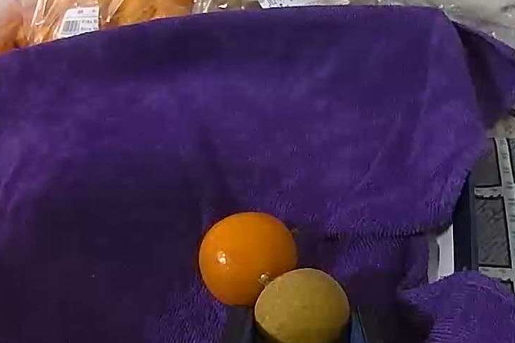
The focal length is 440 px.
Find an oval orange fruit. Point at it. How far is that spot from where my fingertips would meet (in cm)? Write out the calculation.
Where the fingertips would meet: pixel (304, 328), depth ≈ 12.9 cm
Oval orange fruit: pixel (247, 248), depth ≈ 13.7 cm
Ahead = object depth - fingertip depth = 13.7 - 12.9 = 0.8 cm
Right of the fingertips ≈ -1.8 cm
Down from the fingertips ≈ -2.4 cm
Distance = √(ahead² + right² + down²) = √(0.8² + (-1.8)² + (-2.4)²) = 3.1 cm
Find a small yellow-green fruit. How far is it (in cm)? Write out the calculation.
Pixel: (302, 309)
Edges: (272, 281), (334, 342)
Apparent size = √((334 - 272)² + (342 - 281)²) = 87 px
True size ≈ 2.4 cm
Distance = focal length × true size / apparent size = 440 × 2.4 / 87 = 12.1 cm
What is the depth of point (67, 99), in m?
0.26
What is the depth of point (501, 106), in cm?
20.0
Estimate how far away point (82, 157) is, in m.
0.22
